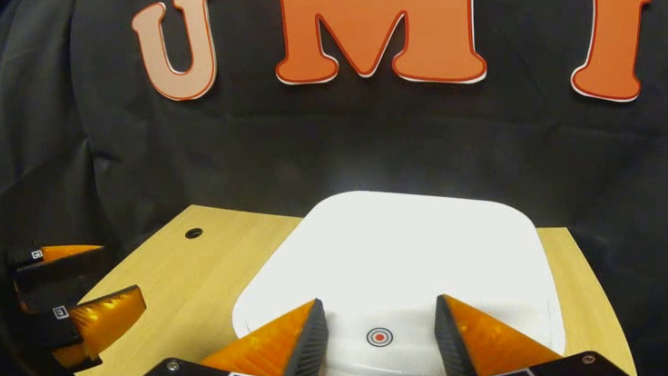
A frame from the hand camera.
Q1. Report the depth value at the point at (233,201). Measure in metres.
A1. 0.78

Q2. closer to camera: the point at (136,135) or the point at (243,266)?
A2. point at (243,266)

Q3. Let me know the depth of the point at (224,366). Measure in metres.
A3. 0.08

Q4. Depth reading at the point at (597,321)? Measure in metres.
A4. 0.27

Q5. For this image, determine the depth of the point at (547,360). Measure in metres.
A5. 0.06

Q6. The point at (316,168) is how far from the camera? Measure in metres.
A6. 0.61

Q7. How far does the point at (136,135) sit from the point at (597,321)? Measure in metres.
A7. 1.16

